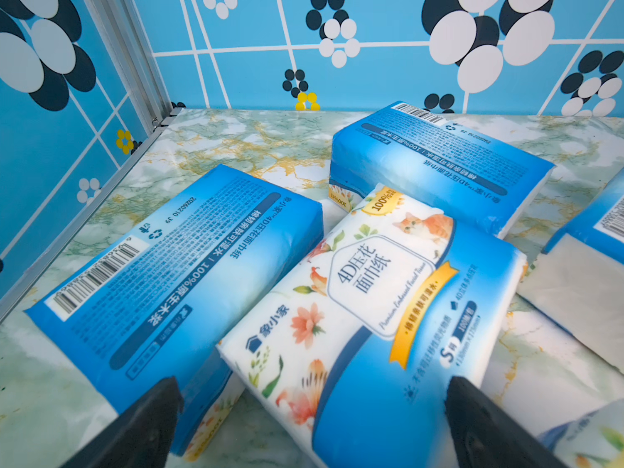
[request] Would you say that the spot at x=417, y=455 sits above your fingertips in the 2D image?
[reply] No.
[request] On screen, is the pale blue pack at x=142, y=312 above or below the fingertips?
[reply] The pale blue pack at x=142, y=312 appears above the fingertips in the picture.
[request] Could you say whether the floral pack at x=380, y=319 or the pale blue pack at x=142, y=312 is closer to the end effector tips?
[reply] I'd say the floral pack.
